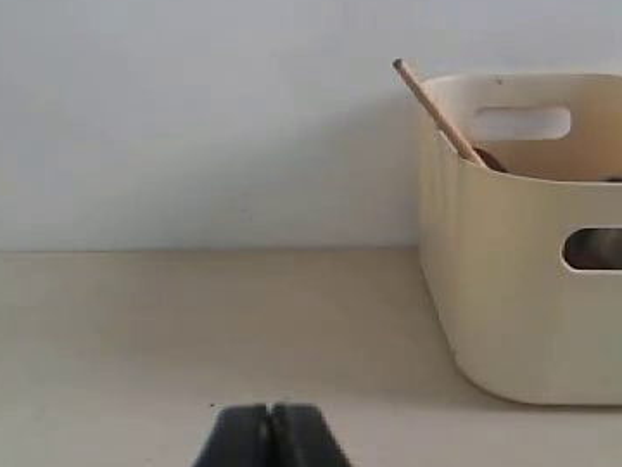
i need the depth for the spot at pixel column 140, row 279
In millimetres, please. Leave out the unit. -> 643
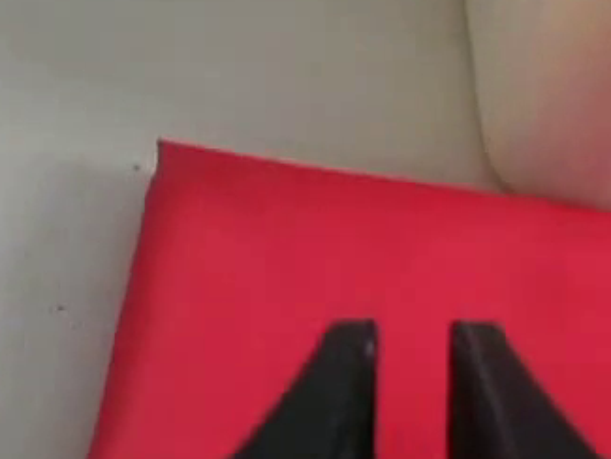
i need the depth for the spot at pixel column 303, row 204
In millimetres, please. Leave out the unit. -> 364
